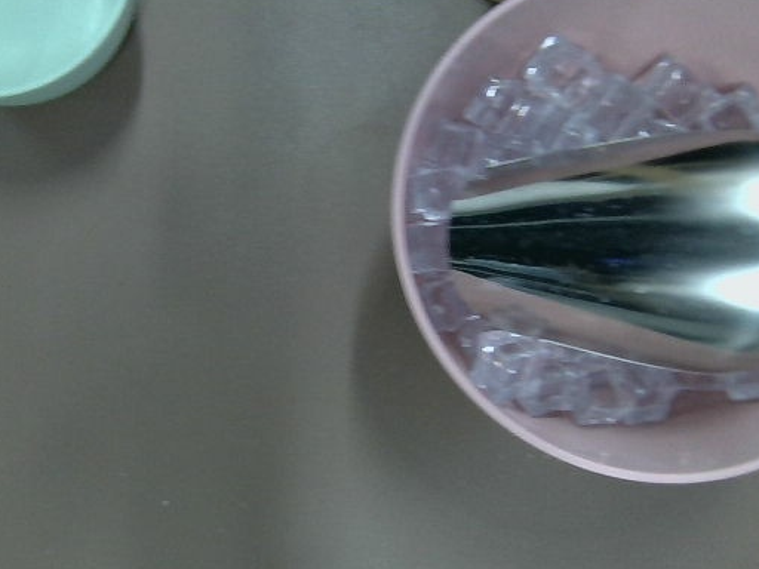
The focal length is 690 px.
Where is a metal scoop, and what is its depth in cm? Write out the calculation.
Pixel: (626, 251)
Endpoints: (611, 144), (611, 354)
Apparent span = 354 - 144 = 210 px
True span ~ 8.3 cm
Distance from the camera = focal length * true span / apparent span = 690 * 8.3 / 210 = 27.3 cm
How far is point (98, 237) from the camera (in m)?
0.358
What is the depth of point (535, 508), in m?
0.347
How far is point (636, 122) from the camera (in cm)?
30.4
